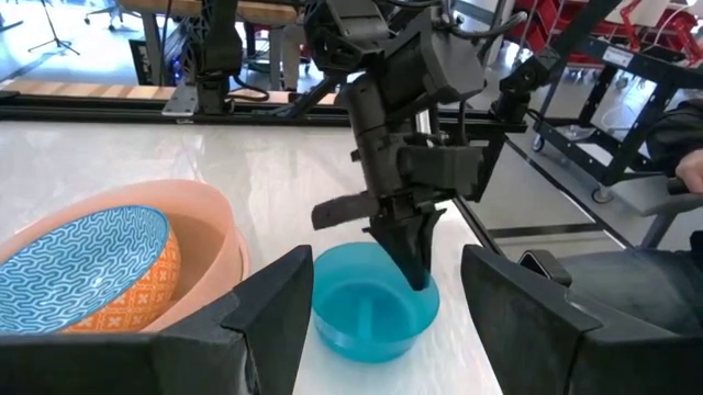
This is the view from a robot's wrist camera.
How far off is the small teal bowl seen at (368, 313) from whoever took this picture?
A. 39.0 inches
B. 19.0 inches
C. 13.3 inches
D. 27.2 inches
C

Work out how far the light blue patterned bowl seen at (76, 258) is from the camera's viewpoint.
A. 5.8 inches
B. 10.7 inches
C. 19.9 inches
B

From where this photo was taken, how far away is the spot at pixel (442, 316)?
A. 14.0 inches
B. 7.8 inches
A

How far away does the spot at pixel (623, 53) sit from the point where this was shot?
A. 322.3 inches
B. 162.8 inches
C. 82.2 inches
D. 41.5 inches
C

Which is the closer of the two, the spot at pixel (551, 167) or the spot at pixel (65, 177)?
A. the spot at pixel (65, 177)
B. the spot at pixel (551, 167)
A

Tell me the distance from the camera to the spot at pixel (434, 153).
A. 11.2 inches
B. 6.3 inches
A

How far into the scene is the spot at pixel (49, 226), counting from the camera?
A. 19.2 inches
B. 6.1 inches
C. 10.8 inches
C

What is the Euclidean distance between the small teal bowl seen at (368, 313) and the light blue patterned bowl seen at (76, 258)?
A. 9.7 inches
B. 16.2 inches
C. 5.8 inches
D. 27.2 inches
A

